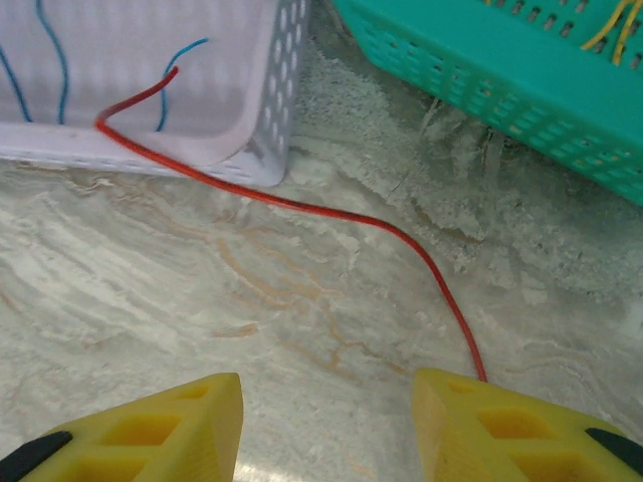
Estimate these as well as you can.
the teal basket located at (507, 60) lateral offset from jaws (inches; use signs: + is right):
+1.8
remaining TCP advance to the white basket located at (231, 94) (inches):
6.4
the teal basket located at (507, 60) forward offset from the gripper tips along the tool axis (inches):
1.5
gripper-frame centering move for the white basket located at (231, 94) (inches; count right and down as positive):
-2.0, -2.1
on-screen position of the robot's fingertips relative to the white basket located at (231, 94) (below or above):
below
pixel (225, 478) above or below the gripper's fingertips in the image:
below
